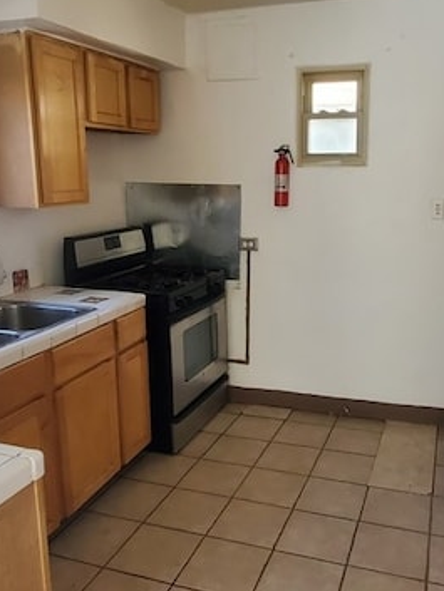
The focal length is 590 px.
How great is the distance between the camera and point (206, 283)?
360 centimetres

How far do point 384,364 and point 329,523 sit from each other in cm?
121

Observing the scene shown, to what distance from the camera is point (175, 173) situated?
373 cm

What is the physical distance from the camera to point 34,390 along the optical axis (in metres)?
2.26

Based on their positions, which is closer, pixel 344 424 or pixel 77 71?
pixel 77 71

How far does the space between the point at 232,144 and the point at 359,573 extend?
2432mm

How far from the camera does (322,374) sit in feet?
11.9

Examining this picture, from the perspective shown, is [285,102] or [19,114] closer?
[19,114]

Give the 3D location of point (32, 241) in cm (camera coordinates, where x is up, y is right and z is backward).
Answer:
(28, -97, -311)

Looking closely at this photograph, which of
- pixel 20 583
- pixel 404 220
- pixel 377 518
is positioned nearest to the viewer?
pixel 20 583

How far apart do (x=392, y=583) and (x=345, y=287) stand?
173cm

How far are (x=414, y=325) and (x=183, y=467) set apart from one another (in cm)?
154

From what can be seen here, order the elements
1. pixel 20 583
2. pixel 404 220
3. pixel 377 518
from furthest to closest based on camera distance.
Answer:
pixel 404 220 > pixel 377 518 > pixel 20 583

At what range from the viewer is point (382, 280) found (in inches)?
133

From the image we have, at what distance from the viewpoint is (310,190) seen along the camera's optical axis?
3434 mm

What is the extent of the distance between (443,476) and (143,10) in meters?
2.86

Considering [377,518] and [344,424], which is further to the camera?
[344,424]

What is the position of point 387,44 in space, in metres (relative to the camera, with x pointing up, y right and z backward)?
(1.38, 0.92, -3.14)

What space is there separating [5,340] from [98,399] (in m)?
0.48

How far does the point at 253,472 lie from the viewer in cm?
300

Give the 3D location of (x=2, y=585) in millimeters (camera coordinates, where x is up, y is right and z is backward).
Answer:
(-610, -458, -1281)

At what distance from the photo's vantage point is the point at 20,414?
7.20 ft

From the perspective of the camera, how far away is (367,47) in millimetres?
3181
